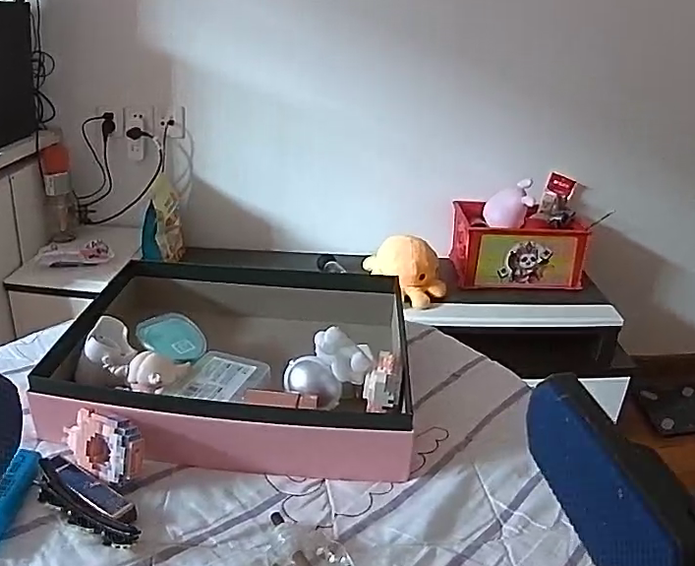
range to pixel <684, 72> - 1.48 m
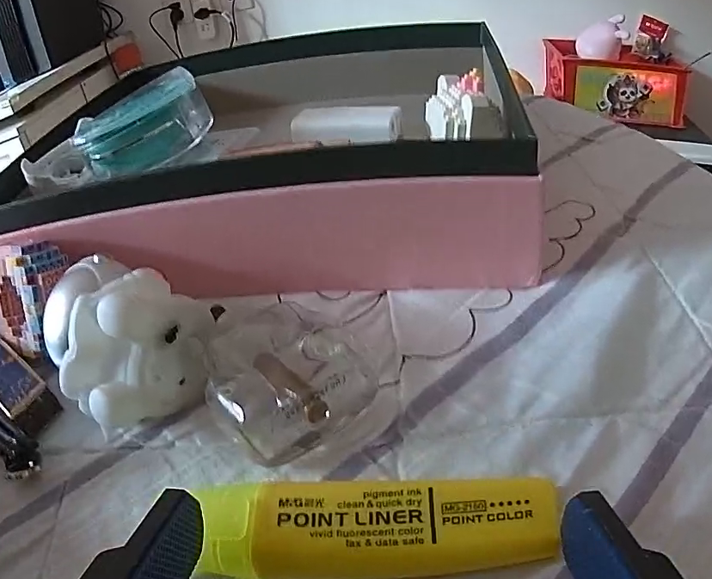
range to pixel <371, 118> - 0.23 m
